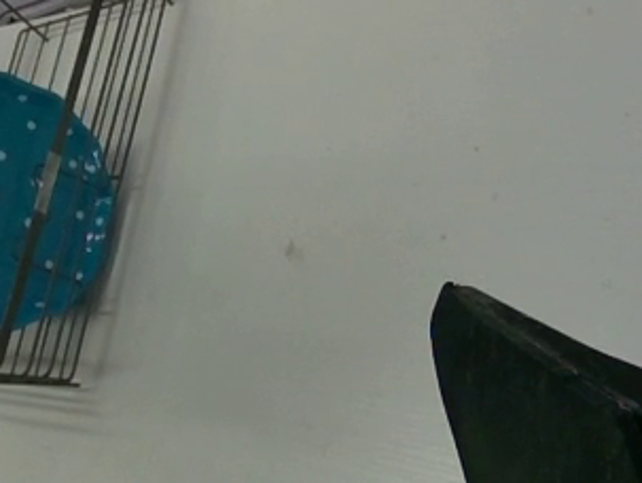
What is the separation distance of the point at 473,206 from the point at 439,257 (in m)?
0.037

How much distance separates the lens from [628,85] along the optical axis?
1.673ft

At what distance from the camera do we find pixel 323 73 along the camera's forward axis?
63.3cm

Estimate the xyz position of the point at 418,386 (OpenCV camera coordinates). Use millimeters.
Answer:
(54, 83, 508)

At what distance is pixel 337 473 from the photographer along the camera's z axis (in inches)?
20.20

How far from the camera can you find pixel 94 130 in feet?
2.373

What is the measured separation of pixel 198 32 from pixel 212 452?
36.4 cm

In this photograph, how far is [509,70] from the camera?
0.553m

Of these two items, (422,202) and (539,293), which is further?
(422,202)

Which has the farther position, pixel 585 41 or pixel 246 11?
pixel 246 11

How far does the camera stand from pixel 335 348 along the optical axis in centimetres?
54.4

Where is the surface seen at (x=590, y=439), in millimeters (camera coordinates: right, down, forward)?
(28, 21, 98)

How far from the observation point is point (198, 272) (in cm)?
62.5

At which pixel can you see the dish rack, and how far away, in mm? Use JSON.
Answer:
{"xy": [62, 39], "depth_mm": 824}

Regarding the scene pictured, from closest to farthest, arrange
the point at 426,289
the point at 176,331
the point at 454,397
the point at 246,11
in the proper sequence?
the point at 454,397, the point at 426,289, the point at 176,331, the point at 246,11

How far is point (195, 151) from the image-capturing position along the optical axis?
2.203 feet

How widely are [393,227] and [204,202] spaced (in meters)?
0.165

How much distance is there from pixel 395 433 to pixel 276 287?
0.437 ft
